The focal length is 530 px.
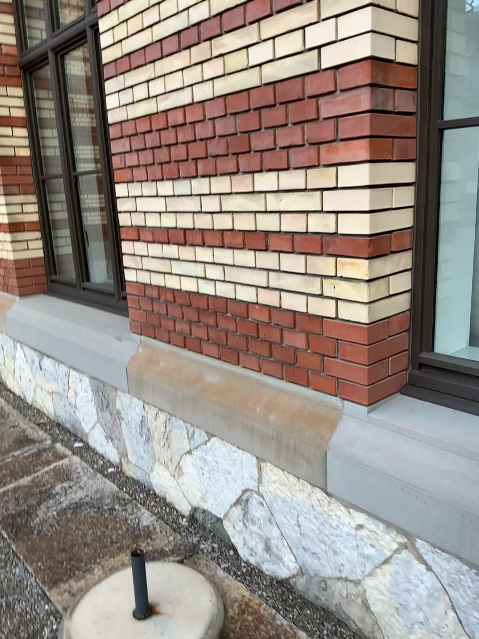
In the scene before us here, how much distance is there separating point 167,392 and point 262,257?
35.8 inches

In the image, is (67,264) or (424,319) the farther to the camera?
(67,264)

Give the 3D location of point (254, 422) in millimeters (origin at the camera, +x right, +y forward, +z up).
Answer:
(63, 2078, -430)

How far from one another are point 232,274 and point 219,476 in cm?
91

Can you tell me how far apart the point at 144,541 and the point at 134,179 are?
1.70 meters

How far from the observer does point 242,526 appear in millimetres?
2275

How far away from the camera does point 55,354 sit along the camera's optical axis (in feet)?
11.8

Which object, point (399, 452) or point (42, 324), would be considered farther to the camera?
point (42, 324)

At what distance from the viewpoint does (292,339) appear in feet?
6.44

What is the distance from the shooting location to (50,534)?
8.27 feet

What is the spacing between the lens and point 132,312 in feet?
9.50

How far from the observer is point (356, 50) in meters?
1.57

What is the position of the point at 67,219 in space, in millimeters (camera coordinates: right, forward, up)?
(-1353, 4184, 734)

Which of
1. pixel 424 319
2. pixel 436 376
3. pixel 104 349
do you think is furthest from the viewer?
pixel 104 349

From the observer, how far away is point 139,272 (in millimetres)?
2740

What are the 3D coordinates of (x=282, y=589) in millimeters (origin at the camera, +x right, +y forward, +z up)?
(173, 2098, -1097)

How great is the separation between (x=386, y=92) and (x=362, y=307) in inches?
26.0

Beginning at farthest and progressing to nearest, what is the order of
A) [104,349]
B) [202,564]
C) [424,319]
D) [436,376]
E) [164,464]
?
[104,349]
[164,464]
[202,564]
[424,319]
[436,376]

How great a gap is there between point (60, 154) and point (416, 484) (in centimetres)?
362

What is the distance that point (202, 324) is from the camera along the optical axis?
2395mm

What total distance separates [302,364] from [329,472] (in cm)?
39

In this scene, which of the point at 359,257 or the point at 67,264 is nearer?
the point at 359,257

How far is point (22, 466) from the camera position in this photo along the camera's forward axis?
3189 mm
